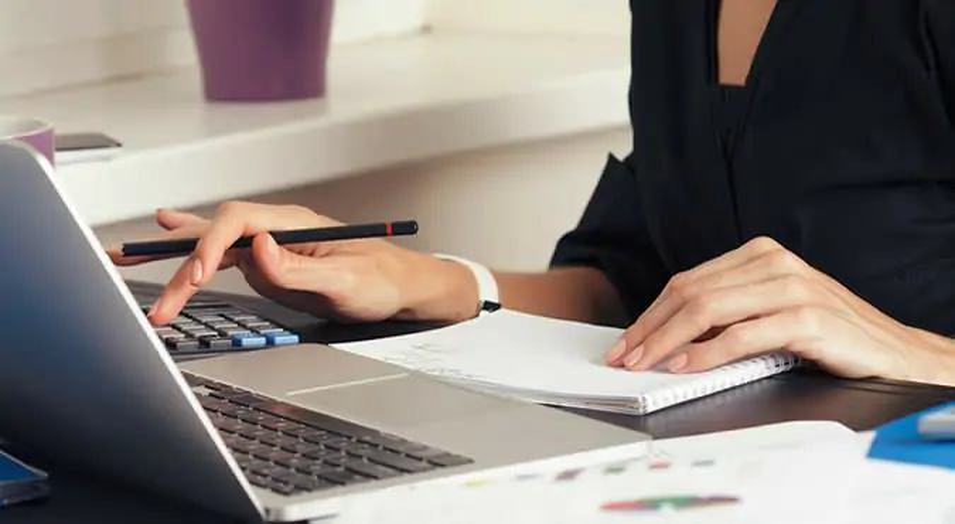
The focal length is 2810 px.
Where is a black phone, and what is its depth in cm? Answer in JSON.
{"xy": [85, 146], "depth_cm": 194.6}
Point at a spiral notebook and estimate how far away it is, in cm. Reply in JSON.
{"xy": [556, 364], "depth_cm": 147.3}
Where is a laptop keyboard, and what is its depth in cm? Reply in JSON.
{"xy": [309, 443], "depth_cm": 129.9}
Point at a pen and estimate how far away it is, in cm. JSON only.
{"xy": [280, 237], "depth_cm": 160.8}
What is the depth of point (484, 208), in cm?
246.6
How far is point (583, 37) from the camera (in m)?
2.560
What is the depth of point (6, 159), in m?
1.177
